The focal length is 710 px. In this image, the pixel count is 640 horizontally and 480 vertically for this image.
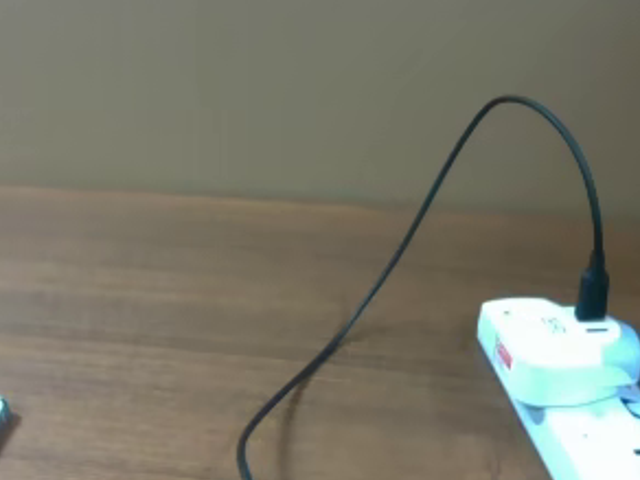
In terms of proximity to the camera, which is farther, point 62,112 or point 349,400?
point 62,112

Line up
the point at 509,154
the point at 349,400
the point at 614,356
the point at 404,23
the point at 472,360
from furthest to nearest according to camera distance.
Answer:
the point at 509,154, the point at 404,23, the point at 472,360, the point at 349,400, the point at 614,356

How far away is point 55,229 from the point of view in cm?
58.1

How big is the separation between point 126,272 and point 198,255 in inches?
2.26

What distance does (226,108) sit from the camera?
622 millimetres

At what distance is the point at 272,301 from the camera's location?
19.38 inches

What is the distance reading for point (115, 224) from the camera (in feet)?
1.945

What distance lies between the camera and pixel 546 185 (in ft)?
2.087

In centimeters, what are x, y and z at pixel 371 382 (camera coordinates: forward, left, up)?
(41.5, -3.0, -8.2)

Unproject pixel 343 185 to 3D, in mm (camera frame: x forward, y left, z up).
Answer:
(648, -21, 50)

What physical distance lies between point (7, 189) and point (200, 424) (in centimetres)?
38.3

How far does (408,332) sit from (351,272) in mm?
83

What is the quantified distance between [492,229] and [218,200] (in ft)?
0.798

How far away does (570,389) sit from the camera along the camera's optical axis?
1.160 ft

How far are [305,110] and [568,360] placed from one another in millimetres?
345

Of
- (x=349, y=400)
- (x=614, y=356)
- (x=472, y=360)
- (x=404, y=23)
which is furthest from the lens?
(x=404, y=23)

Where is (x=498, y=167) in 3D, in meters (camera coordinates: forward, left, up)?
(0.631, -0.158, 0.064)

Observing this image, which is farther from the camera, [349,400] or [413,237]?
[413,237]

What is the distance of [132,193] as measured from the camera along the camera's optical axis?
650mm

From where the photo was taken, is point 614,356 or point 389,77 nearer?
point 614,356

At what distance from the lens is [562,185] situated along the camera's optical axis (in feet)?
2.084

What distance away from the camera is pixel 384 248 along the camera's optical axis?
0.571 metres

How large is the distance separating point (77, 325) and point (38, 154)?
0.848 ft
